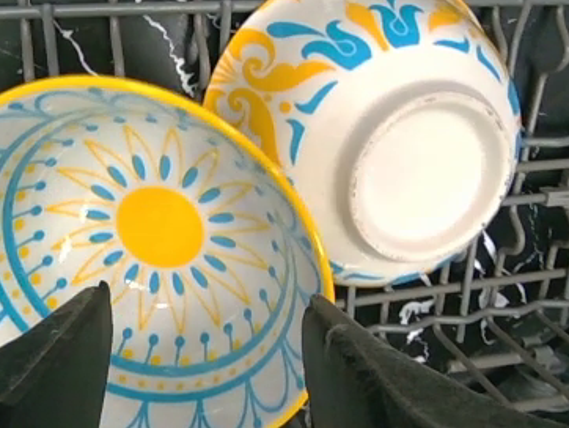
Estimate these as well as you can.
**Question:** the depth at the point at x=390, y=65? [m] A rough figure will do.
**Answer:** Looks like 0.18 m.

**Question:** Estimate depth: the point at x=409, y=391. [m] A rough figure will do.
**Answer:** I'd say 0.09 m.

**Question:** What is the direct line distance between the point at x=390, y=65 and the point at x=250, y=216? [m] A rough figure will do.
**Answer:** Looks like 0.06 m.

